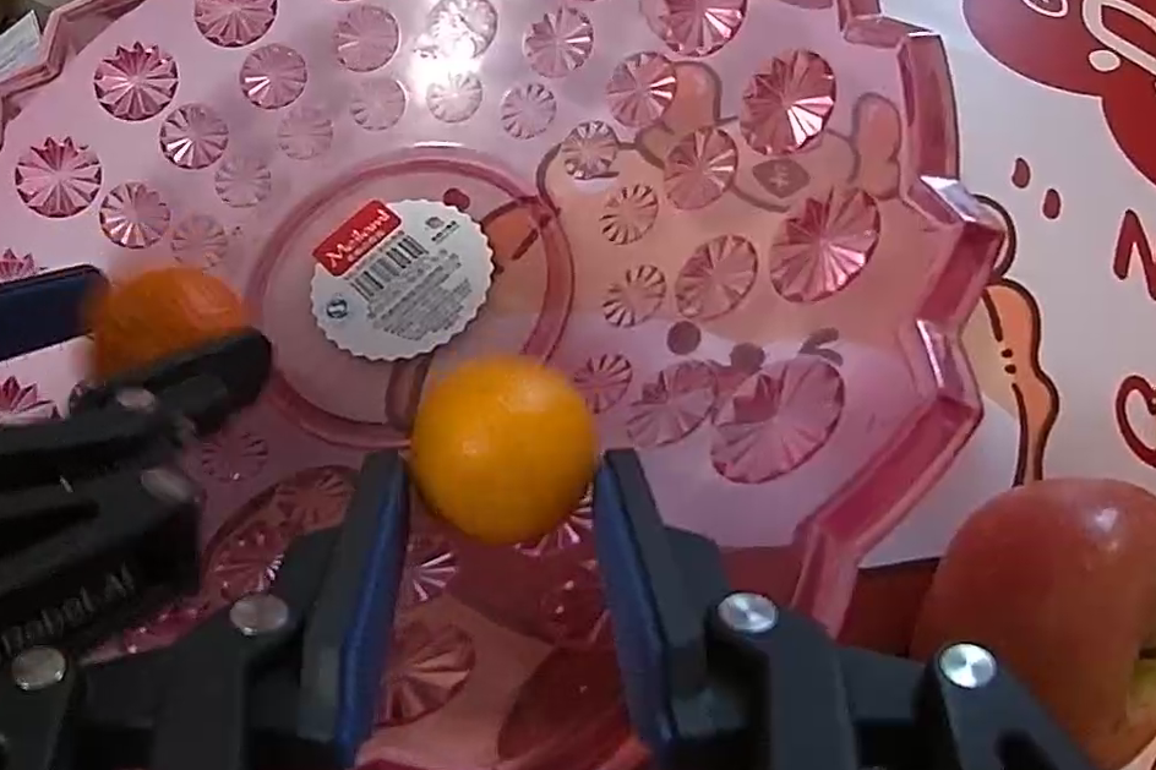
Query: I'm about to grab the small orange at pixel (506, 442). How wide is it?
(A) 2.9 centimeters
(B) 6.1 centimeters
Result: A
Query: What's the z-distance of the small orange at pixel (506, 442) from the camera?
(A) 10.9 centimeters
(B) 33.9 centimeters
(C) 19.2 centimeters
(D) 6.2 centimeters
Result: A
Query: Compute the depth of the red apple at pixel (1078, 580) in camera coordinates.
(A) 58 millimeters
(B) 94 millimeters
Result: B
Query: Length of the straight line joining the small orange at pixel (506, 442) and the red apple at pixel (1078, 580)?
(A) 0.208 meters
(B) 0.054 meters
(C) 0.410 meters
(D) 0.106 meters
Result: D
